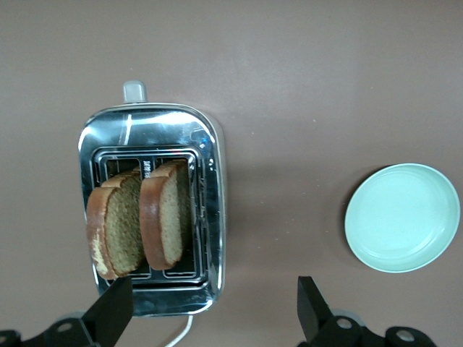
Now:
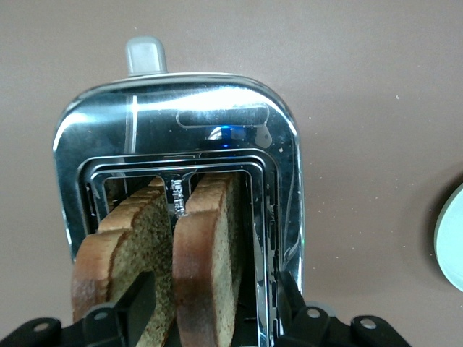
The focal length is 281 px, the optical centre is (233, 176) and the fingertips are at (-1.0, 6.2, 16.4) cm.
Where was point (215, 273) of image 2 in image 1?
[162, 207]
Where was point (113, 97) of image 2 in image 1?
[114, 114]
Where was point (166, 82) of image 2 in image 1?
[142, 107]
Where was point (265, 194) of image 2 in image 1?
[197, 171]
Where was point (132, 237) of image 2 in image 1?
[120, 192]
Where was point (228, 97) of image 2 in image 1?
[175, 117]
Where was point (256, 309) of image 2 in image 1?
[193, 244]
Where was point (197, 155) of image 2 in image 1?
[158, 147]
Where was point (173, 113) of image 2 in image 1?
[146, 124]
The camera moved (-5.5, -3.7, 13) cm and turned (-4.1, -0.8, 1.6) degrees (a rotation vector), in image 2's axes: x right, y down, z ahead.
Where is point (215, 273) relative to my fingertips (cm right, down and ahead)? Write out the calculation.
In image 1: (162, 207)
Lens distortion: small
Corrected for the turn = (162, 207) rotated by (4.1, 0.8, -1.6) degrees = (167, 189)
Parallax in y = 189 - 273 = -84 px
Pixels from centre = 189 - 176 = 13 px
Depth = (focal length * move down - pixels from centre * move ahead) / parallax = (281 * (-3.7) - 13 * 13) / (-84) = (-1039.7 - 169) / (-84) = -1208.7 / (-84) = 14.4 cm
Right of the camera = (x - centre x) * depth / focal length = (215 - 233) * 14.4 / 281 = -0.9 cm
Down from the camera = (y - centre y) * depth / focal length = (273 - 176) * 14.4 / 281 = 5.0 cm
Offset = (right, down, depth) - fingertips = (-0.9, 5.0, 14.4) - (-1.0, 6.2, 16.4) = (0.1, -1.2, -2.0) cm
Between the fingers? maybe
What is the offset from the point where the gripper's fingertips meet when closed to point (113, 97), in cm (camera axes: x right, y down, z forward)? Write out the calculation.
In image 1: (114, 114)
Lens distortion: small
Corrected for the turn = (114, 114) rotated by (4.1, 0.8, -1.6) degrees = (115, 96)
Parallax in x = 115 - 113 = 2 px, too small to triangulate
Depth ≈ 15.1 cm
Right of the camera = (x - centre x) * depth / focal length = (113 - 233) * 15.1 / 281 = -6.4 cm
Down from the camera = (y - centre y) * depth / focal length = (97 - 176) * 15.1 / 281 = -4.2 cm
Offset = (right, down, depth) - fingertips = (-6.4, -4.2, 15.1) - (-1.0, 6.2, 16.4) = (-5.4, -10.4, -1.3) cm
Between the fingers? no
